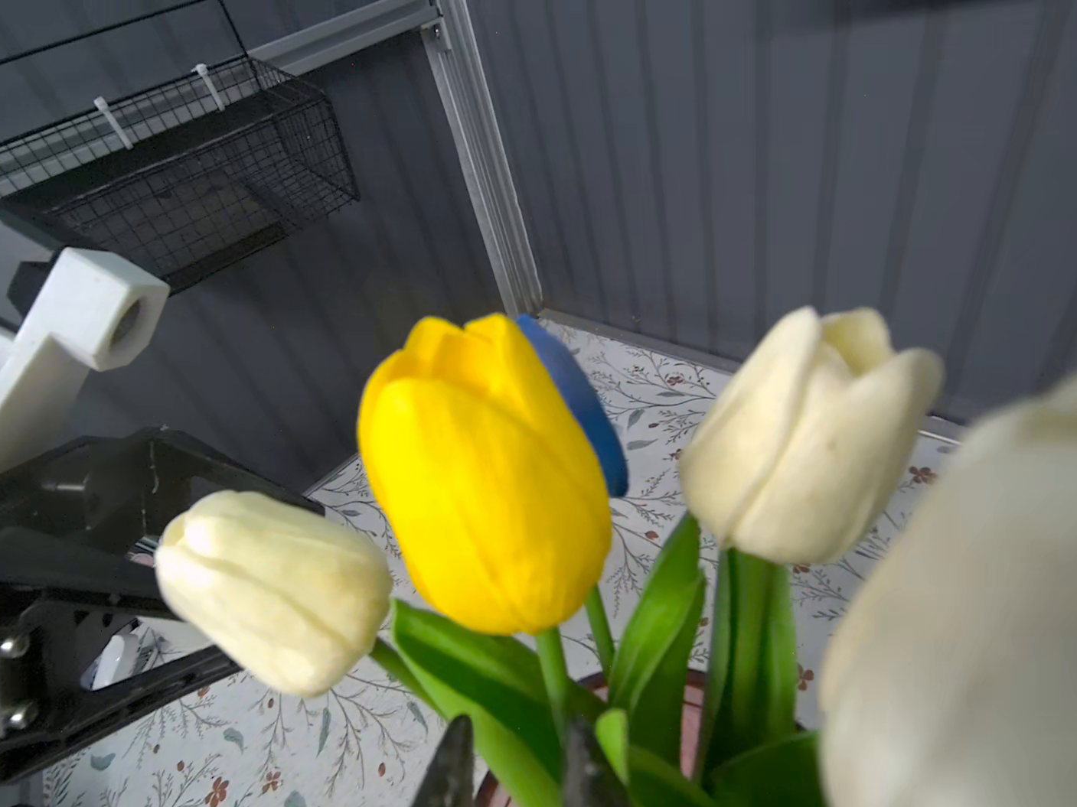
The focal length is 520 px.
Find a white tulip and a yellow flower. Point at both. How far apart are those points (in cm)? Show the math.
White tulip: pixel (792, 463), depth ≈ 8.2 cm
Yellow flower: pixel (476, 450), depth ≈ 6.9 cm
Offset across the image ≈ 5.0 cm
Depth offset = 8.2 − 6.9 = 1.3 cm
Distance = √(offset across the image² + depth offset²) = √(5.0² + 1.3²) = 5.2 cm
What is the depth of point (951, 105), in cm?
33.1
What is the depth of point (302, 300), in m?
0.614
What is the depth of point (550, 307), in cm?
80.0
